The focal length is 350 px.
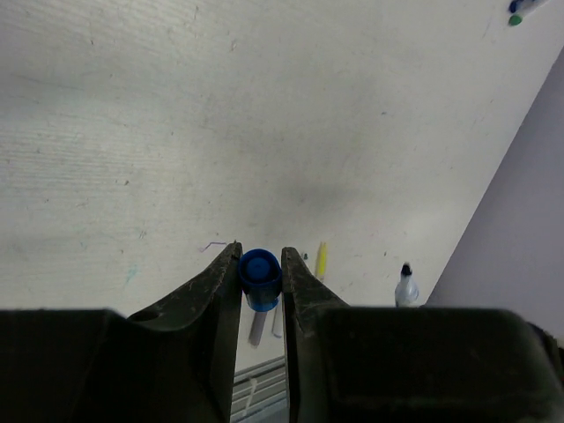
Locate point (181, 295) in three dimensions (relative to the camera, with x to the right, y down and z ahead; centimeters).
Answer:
(-2.3, 2.0, 8.6)

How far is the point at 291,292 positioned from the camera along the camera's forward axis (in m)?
0.092

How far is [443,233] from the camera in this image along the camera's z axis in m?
0.627

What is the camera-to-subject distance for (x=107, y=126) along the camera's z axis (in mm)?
212

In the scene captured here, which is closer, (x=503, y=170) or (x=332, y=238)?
(x=332, y=238)

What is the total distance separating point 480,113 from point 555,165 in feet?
0.795

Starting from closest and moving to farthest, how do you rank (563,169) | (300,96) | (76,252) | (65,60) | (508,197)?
(65,60)
(76,252)
(300,96)
(563,169)
(508,197)

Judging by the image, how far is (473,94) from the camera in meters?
0.465

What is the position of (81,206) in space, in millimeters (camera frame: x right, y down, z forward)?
(-127, -5, 225)

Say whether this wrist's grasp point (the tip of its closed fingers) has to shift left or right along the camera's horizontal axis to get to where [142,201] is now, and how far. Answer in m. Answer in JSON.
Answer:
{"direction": "left", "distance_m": 0.090}

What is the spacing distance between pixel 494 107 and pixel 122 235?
0.551 meters

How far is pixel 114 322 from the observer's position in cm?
3.5

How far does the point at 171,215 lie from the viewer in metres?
0.269

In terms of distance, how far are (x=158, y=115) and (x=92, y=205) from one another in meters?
0.074

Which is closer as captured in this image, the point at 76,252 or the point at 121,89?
the point at 121,89

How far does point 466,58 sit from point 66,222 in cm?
45.8

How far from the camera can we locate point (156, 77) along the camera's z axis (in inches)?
8.51

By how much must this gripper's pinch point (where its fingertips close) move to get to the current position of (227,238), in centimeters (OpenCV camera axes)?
(-3.8, 0.5, 16.7)

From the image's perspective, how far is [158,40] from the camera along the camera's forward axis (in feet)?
0.679

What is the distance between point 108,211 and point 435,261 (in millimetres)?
613

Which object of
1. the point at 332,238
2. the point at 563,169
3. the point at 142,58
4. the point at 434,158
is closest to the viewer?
the point at 142,58

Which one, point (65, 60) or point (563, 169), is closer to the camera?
point (65, 60)

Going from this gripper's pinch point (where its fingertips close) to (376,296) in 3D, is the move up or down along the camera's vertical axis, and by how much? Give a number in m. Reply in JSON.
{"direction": "down", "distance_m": 0.120}

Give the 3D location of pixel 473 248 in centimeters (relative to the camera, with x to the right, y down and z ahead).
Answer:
(41.9, 7.2, 72.6)

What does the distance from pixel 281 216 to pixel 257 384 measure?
0.939 feet

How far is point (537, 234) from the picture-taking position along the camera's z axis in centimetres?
64.3

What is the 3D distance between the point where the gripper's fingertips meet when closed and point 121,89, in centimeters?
14.0
